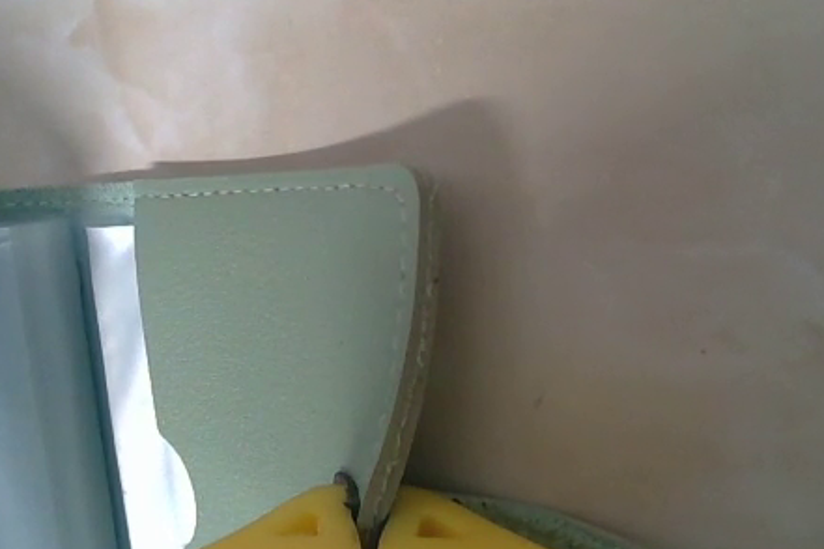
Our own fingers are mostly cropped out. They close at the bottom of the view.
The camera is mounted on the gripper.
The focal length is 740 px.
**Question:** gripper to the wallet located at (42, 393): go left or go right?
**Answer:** left

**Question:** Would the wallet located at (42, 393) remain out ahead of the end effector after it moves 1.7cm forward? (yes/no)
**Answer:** yes

